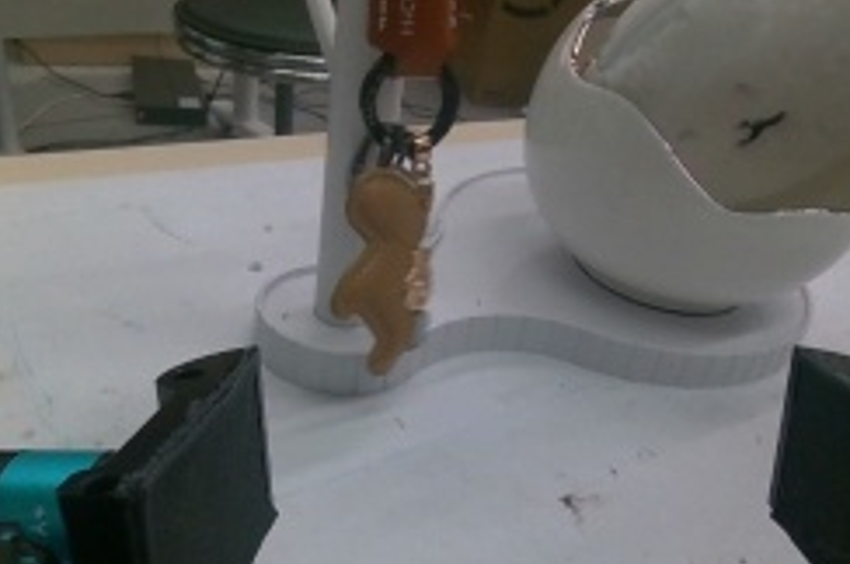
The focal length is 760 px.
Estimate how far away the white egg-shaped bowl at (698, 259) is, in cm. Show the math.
Real size ≈ 12.4 cm
Edges: (537, 83), (838, 259)
Apparent size = sqrt((838 - 537)^2 + (259 - 83)^2) = 349 px
Depth = focal length * real size / apparent size = 760 * 12.4 / 349 = 27.0 cm
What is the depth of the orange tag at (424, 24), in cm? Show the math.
Real size ≈ 2.1 cm
Edges: (371, 24), (454, 24)
Apparent size = 454 - 371 = 83 px
Depth = focal length * real size / apparent size = 760 * 2.1 / 83 = 19.2 cm
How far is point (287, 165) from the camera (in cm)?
38.0
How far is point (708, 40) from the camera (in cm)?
23.9
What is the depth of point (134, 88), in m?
1.963
